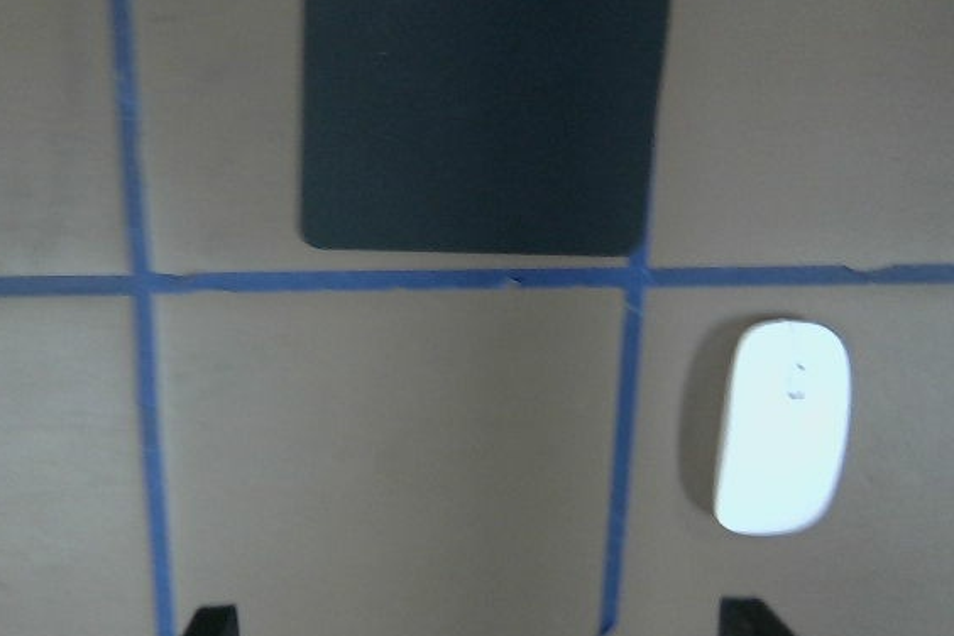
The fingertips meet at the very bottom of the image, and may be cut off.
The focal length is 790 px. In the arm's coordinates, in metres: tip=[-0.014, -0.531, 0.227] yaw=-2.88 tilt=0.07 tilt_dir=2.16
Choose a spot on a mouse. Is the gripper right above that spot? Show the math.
Mouse: at (790, 378)
Spot straight below the gripper: (431, 371)
Offset right in the picture ≈ 0.170 m
Offset up in the picture ≈ -0.003 m
Picture right, in the arm's axes = (cos(yaw), sin(yaw)) = (cos(-2.88), sin(-2.88)) = (-0.966, -0.259)
Picture up, in the arm's axes = (-sin(yaw), cos(yaw)) = (0.259, -0.966)
Move = offset right * picture right + offset up * picture up = 0.170 * (-0.966, -0.259) + (-0.003) * (0.259, -0.966) = (-0.165, -0.041) m
Target = tip + move = (-0.014, -0.531) + (-0.165, -0.041) = (-0.179, -0.572) m
Length of the move = sqrt((-0.165)^2 + (-0.041)^2) = 0.170 m
Lined up (within 0.02 m)? 0.170 >= 0.02, so no
